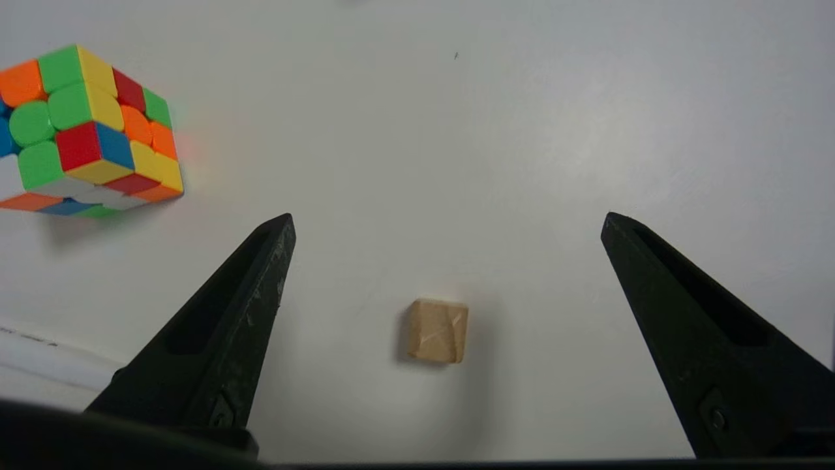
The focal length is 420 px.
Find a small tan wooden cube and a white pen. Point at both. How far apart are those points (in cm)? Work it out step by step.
Small tan wooden cube: pixel (439, 331), depth ~ 19.8 cm
White pen: pixel (39, 365), depth ~ 23.9 cm
Difference across the image ~ 22.8 cm
Depth difference = 23.9 - 19.8 = 4.1 cm
Total distance = sqrt(difference across the image**2 + depth difference**2) = sqrt(22.8**2 + 4.1**2) = 23.2 cm
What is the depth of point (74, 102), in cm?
17.7
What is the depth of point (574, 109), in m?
0.221
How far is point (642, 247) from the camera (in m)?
0.099
